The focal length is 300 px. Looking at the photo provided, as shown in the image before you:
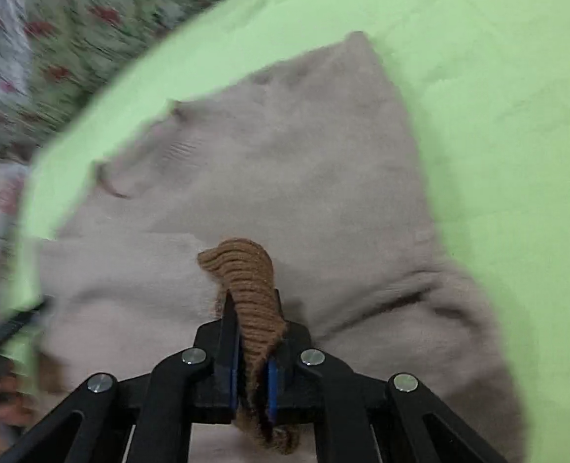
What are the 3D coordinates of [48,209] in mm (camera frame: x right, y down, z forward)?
(-394, -34, 393)

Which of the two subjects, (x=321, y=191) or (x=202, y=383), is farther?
(x=321, y=191)

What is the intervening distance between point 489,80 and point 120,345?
0.302m

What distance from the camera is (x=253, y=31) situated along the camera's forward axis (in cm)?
26.5

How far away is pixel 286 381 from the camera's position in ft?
0.251

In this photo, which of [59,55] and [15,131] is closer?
[59,55]

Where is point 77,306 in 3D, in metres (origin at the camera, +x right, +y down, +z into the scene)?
(-0.189, 0.073, 0.226)

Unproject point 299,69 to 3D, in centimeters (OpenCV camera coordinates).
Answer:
(1.3, -11.7, 19.9)

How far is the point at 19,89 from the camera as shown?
32.2cm

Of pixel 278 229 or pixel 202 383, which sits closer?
pixel 202 383

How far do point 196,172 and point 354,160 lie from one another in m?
0.132

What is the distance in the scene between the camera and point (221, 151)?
0.231m

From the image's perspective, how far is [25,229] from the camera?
17.31 inches

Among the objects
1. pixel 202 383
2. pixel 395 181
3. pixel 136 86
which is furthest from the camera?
pixel 136 86

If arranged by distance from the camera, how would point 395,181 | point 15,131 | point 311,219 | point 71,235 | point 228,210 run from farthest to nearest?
point 15,131 → point 71,235 → point 228,210 → point 311,219 → point 395,181

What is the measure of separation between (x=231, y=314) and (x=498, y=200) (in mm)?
128

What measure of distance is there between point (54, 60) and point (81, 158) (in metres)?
0.179

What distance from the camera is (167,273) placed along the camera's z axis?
0.185 meters

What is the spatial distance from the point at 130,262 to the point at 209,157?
0.342 ft

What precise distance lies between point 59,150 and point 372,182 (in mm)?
546

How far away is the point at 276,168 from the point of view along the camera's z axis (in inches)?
7.56

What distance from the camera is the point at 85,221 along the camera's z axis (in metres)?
0.295

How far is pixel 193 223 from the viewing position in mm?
207
